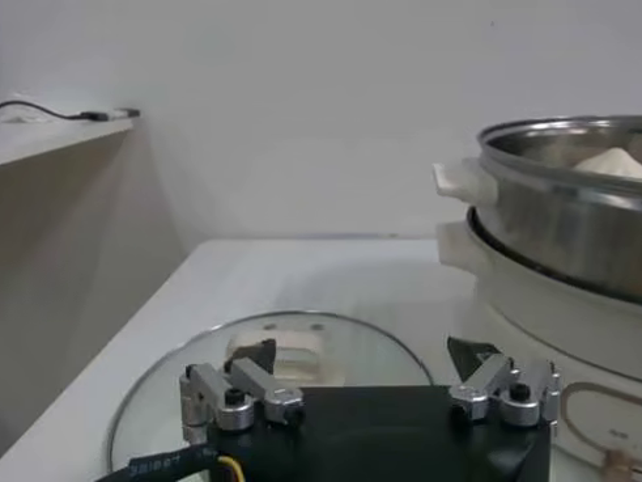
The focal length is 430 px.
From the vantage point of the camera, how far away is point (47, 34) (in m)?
0.677

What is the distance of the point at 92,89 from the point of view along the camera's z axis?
0.701 m

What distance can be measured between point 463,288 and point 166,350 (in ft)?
1.219

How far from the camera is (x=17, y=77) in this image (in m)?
0.709

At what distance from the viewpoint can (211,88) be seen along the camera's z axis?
676mm

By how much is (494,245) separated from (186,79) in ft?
1.810

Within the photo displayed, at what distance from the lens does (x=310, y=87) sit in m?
0.657

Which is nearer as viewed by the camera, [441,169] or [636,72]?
[441,169]

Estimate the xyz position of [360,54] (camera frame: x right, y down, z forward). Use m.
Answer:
(0.058, -0.273, 0.630)

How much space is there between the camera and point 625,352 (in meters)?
0.261

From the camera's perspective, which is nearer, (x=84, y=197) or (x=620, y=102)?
(x=620, y=102)

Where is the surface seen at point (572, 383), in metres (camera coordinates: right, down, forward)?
(0.177, 0.100, 0.291)

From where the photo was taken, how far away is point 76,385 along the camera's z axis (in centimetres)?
43.4

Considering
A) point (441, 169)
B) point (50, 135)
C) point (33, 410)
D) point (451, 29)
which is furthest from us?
point (33, 410)

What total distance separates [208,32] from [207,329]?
436 mm

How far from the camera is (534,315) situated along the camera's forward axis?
30.4 cm

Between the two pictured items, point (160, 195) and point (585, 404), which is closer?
point (585, 404)

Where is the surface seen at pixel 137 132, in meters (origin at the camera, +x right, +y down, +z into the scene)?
(-0.300, -0.177, 0.719)

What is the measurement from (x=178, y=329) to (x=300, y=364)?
203mm

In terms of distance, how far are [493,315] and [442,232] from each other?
92mm

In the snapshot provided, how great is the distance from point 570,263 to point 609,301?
0.031 metres

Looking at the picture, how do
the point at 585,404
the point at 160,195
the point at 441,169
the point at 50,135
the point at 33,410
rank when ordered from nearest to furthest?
1. the point at 585,404
2. the point at 441,169
3. the point at 50,135
4. the point at 160,195
5. the point at 33,410

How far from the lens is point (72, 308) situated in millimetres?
870
